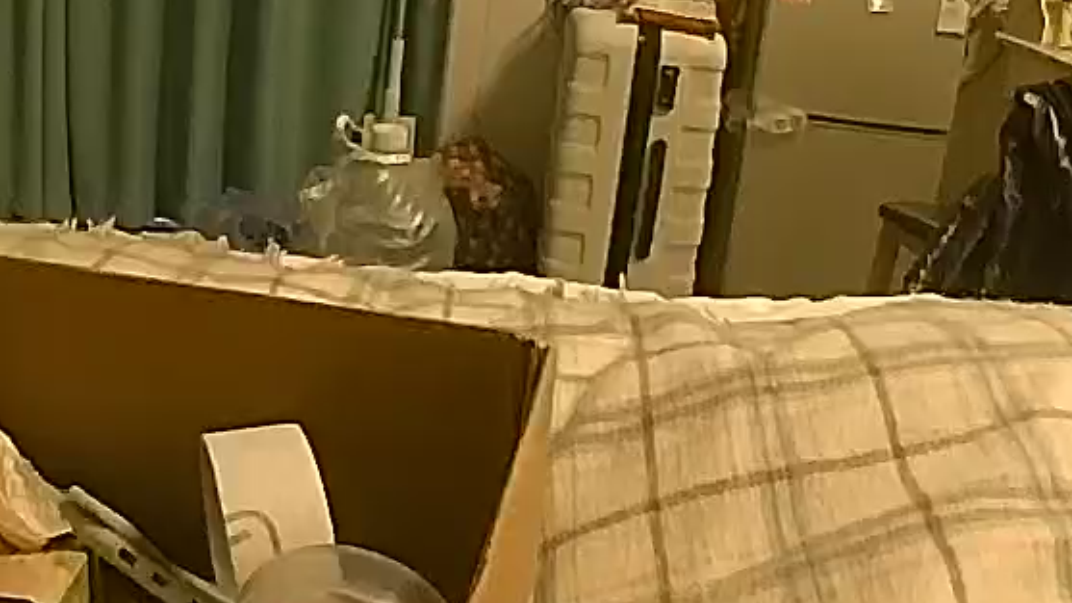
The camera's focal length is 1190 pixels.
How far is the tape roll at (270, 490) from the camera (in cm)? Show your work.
True span ~ 3.4 cm
Edge pixels: (206, 512), (326, 495)
Span in pixels = sqrt((326 - 206)**2 + (512 - 495)**2) = 121 px
Distance = focal length * true span / span in pixels = 1190 * 3.4 / 121 = 33.4 cm
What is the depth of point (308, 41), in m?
2.338
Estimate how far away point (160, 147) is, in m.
2.397
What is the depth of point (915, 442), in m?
0.415
